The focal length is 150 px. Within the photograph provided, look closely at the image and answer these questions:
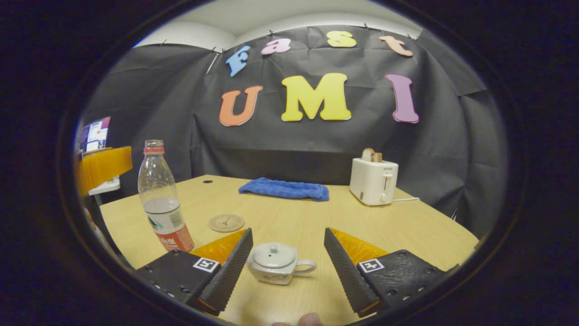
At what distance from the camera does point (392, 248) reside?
18.8cm

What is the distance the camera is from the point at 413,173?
1.695 feet

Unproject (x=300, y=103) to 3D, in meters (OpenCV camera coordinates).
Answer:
(0.053, -0.385, 0.704)

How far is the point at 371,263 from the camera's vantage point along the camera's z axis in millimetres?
60

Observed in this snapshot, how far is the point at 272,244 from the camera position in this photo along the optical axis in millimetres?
153

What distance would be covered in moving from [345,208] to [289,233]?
230 mm

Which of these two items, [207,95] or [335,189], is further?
[207,95]

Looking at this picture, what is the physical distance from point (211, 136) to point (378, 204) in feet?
3.455

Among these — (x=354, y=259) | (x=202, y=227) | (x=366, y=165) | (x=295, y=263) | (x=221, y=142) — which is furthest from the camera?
(x=221, y=142)

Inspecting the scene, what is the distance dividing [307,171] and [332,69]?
2.238ft

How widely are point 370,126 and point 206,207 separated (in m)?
0.758

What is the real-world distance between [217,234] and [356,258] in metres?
0.288

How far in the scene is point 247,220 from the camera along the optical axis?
33.7 cm

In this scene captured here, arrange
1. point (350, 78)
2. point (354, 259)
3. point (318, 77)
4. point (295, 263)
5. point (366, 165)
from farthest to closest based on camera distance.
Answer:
1. point (318, 77)
2. point (350, 78)
3. point (366, 165)
4. point (295, 263)
5. point (354, 259)

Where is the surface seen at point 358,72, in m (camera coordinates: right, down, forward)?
(0.368, -0.585, 0.555)

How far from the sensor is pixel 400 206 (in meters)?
0.385

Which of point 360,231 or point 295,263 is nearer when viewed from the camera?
point 295,263

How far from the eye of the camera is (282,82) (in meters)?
0.731

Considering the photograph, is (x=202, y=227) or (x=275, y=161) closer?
(x=202, y=227)

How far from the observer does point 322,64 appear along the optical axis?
0.632m

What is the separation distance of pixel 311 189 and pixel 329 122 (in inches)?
14.66

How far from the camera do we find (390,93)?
48.4 centimetres

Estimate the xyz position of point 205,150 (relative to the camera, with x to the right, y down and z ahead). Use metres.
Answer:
(-0.632, -0.140, 0.929)
